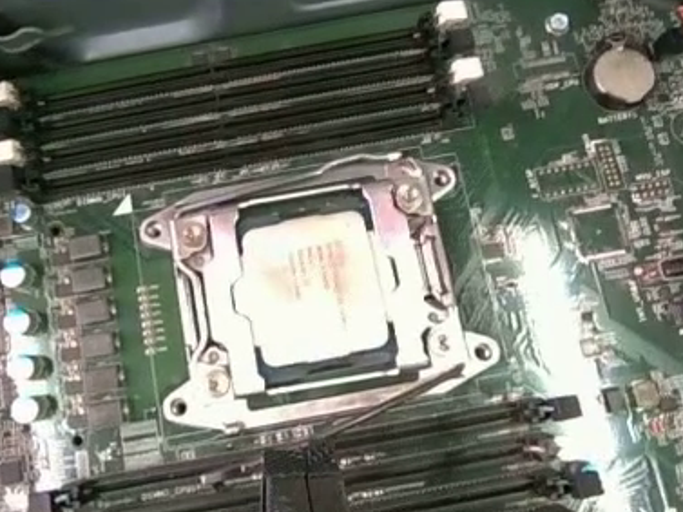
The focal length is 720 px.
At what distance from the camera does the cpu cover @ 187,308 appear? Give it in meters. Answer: 0.22 meters
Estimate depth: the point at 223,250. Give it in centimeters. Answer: 22 centimeters
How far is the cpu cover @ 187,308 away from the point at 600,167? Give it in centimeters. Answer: 14 centimeters
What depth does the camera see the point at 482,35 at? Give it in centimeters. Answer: 25 centimeters
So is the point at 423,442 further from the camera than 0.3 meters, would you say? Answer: no
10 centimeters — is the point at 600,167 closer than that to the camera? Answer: no
